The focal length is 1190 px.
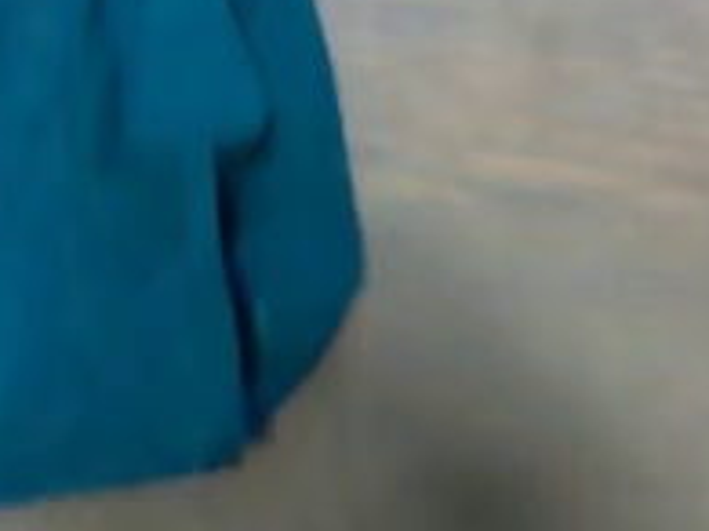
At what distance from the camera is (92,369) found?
299 millimetres

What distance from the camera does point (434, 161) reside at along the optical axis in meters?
0.388

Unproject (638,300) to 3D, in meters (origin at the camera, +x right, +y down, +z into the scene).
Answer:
(0.086, 0.010, 0.356)

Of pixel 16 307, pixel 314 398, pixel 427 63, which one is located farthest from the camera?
pixel 427 63

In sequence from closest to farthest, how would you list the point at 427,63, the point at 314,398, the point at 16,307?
the point at 16,307 < the point at 314,398 < the point at 427,63

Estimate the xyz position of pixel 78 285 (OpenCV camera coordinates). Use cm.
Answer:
(-6.3, 0.6, 30.5)

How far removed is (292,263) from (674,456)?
119mm

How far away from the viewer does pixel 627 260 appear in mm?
364

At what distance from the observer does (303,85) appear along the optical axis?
369 millimetres

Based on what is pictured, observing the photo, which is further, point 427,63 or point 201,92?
point 427,63

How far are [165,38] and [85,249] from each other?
0.223 feet

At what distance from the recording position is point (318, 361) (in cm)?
34.5

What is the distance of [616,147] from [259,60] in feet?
0.378

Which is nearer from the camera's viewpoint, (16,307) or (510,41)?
(16,307)

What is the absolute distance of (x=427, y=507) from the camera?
32.0 centimetres

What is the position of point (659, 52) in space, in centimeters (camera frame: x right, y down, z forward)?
(10.7, -7.6, 41.5)

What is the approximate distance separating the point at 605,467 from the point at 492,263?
0.247 ft

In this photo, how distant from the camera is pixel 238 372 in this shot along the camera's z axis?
30.9cm

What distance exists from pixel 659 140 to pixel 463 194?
0.071 meters

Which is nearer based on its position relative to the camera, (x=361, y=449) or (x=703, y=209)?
(x=361, y=449)

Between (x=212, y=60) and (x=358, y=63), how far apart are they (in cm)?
8.2

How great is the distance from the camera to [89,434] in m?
0.300

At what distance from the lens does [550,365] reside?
343 millimetres
